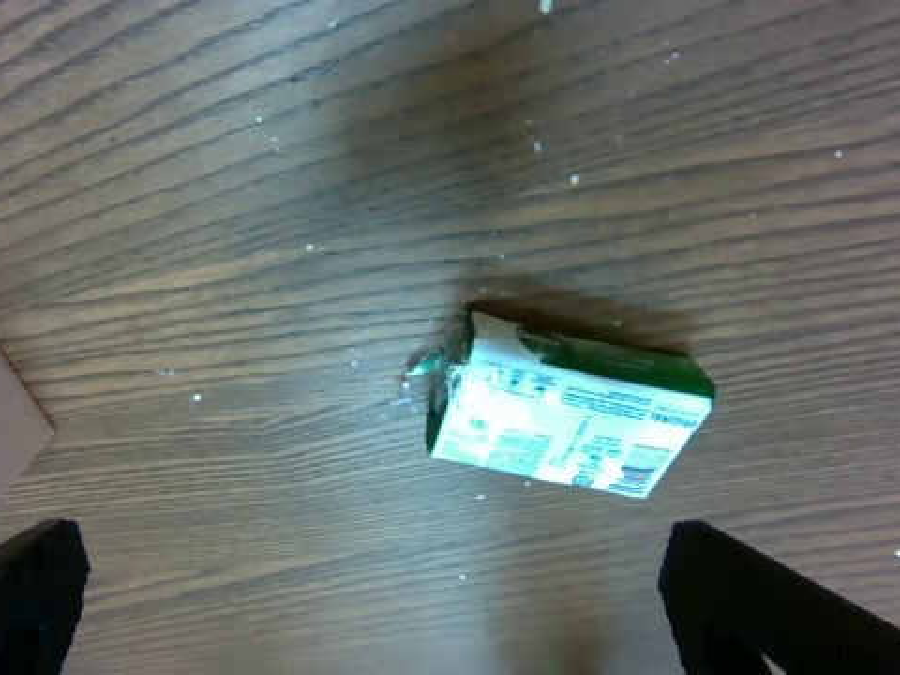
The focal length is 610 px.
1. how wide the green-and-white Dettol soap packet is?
roughly 2.1 inches
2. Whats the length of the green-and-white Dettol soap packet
Roughly 3.4 inches at its longest.
